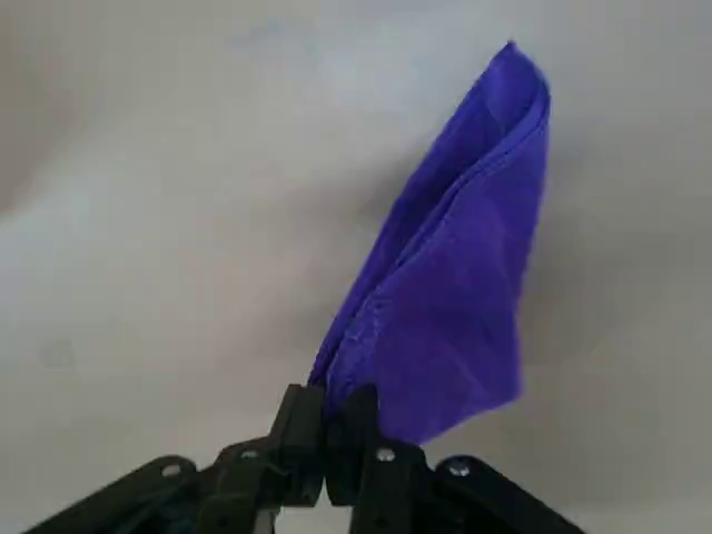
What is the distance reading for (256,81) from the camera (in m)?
0.26

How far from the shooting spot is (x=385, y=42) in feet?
0.79

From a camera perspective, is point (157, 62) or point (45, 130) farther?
point (45, 130)

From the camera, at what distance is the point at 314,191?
27.3cm

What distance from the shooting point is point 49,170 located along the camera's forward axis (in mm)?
293

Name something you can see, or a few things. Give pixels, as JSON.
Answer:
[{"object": "towel", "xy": [451, 289]}]

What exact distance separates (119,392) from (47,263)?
0.11 metres

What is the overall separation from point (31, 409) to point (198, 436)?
0.15 meters

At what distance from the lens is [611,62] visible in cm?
23.0

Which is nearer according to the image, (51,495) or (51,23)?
(51,23)

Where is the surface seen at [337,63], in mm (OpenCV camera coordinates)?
(-13, -120, 248)

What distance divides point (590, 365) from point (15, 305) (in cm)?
42.6

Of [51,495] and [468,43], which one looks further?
[51,495]

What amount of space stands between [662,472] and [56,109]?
0.48 m

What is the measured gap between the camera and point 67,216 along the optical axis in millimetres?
302

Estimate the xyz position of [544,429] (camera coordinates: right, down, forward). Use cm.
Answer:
(13.2, 11.3, 30.5)

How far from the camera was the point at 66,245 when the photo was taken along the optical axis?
31.0 cm

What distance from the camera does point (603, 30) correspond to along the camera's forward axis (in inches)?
8.91
